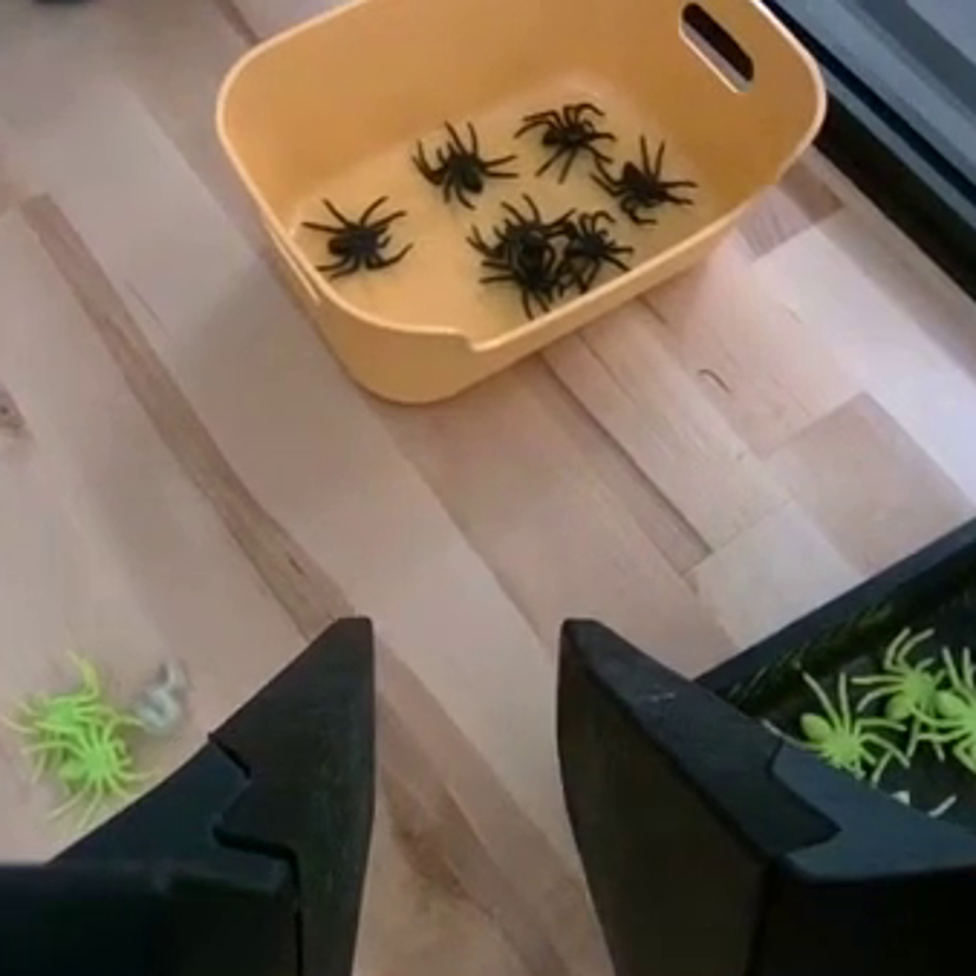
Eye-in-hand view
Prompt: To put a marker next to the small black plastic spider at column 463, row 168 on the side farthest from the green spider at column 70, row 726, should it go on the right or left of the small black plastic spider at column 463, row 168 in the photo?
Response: right

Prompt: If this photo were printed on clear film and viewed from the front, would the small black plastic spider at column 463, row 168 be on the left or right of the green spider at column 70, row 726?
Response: right

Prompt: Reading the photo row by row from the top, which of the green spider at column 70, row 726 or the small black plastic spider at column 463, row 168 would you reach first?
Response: the small black plastic spider

